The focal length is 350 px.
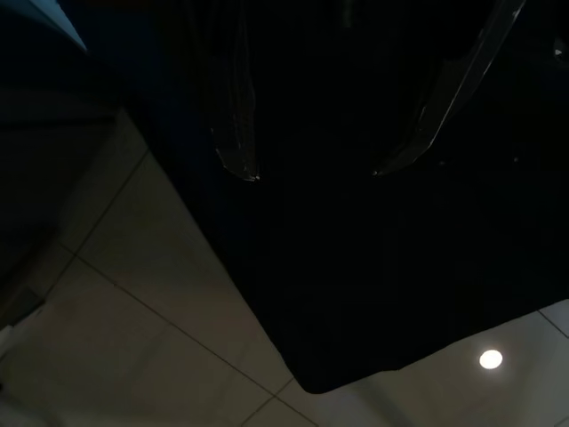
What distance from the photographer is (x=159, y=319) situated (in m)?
0.941

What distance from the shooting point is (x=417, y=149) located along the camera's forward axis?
0.087 metres

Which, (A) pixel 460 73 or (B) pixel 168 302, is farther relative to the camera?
(B) pixel 168 302

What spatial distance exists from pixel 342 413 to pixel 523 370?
1.622 feet

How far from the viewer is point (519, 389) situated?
0.942 meters

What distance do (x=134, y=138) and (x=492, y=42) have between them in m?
0.852

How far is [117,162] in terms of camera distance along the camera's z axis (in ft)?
2.704

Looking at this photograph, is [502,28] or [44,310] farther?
[44,310]

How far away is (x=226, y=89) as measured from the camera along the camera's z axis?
0.072 meters

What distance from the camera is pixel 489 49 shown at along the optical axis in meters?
0.064

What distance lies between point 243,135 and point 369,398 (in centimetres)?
105.8

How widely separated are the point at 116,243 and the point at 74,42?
1.494 ft

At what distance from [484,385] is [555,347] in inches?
7.95

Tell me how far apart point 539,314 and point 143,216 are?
3.301 feet

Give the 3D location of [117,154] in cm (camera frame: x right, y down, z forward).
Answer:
(-38.8, -15.3, 82.1)

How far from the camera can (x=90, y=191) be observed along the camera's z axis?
839mm

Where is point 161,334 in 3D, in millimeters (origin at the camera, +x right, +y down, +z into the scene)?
(-332, 308, 953)

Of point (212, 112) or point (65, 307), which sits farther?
point (65, 307)

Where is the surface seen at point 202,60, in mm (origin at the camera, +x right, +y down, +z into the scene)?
(-15, -30, 66)

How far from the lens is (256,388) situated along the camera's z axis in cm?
99.0

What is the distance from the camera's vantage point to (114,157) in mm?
824
